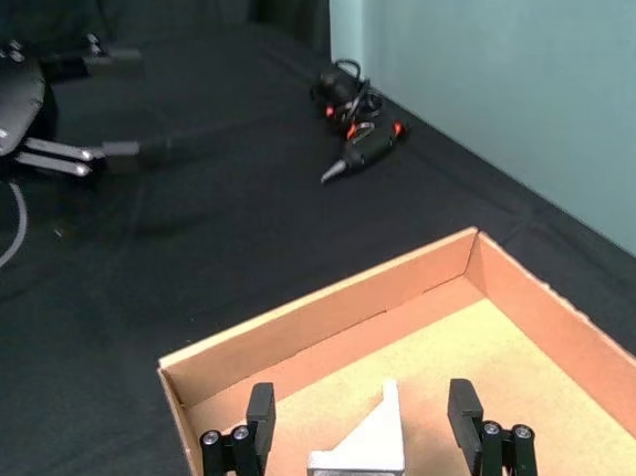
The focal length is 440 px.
**Question:** How far off is the spot at (459, 179) from whoever took this picture? [centimeters] Round it. Answer in JSON.
**Answer:** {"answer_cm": 38}

**Question:** I wonder if the spot at (123, 271) is further away from the camera than the spot at (71, 181). Answer in JSON.
**Answer:** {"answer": true}

**Question:** Can you see whether the spot at (567, 1) or the spot at (296, 332) is farther from the camera? Answer in JSON.
**Answer:** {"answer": "spot at (567, 1)"}

**Question:** How far away does the spot at (333, 362) sit from the point where this was shot? [centimeters] Round it. Answer in JSON.
**Answer:** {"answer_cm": 25}

**Question:** Looking at this photo, what's the depth of the spot at (167, 99)? [centimeters] Round it. Answer in JSON.
**Answer:** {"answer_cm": 49}

**Question:** Give me the direct distance from the spot at (333, 362) to the spot at (71, 181). [centimeters] Round it. Answer in JSON.
**Answer:** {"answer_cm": 18}

